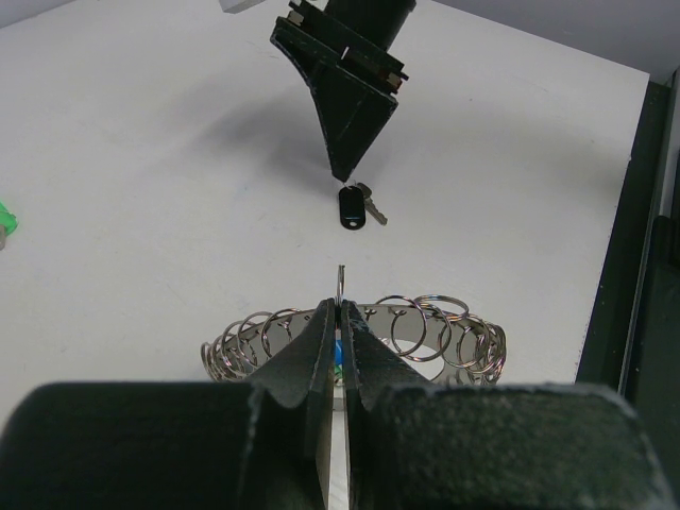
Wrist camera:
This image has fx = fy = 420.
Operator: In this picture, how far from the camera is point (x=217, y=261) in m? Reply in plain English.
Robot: The depth of point (x=217, y=261) is 0.321 meters.
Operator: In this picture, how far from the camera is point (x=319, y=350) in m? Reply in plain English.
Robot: The depth of point (x=319, y=350) is 0.097 meters.
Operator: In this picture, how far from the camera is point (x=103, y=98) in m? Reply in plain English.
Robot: The depth of point (x=103, y=98) is 0.429 meters.
